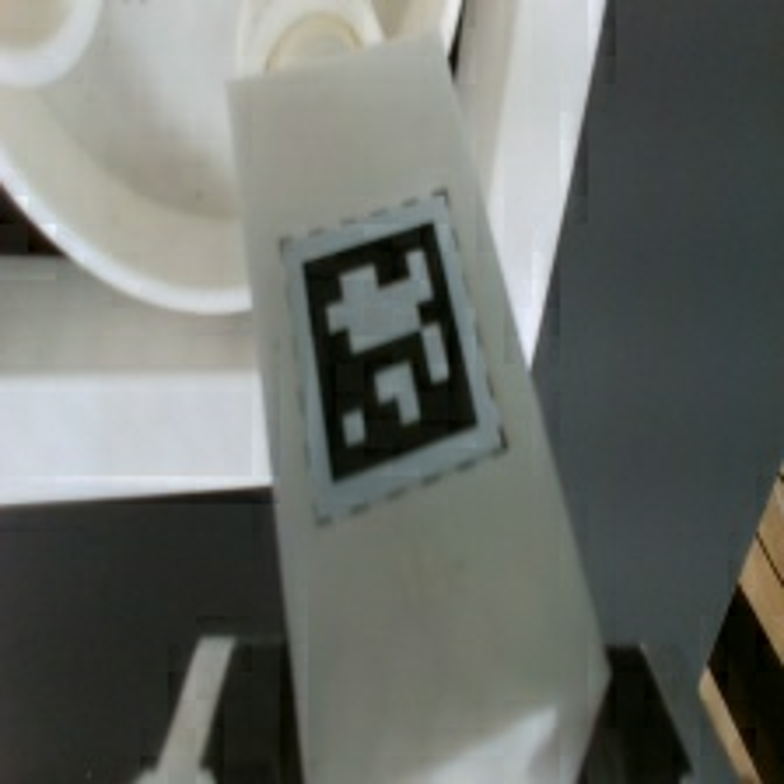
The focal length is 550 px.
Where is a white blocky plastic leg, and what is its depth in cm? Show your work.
Position in the image: (442, 621)
Edge pixels: (270, 436), (537, 405)
Span in pixels = sqrt((537 - 270)^2 + (436 - 405)^2) = 269 px
True span: about 3.6 cm
Distance from the camera = focal length * true span / span in pixels = 550 * 3.6 / 269 = 7.4 cm
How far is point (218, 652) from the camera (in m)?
0.08
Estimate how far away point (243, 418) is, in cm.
13.3
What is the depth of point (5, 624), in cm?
17.5
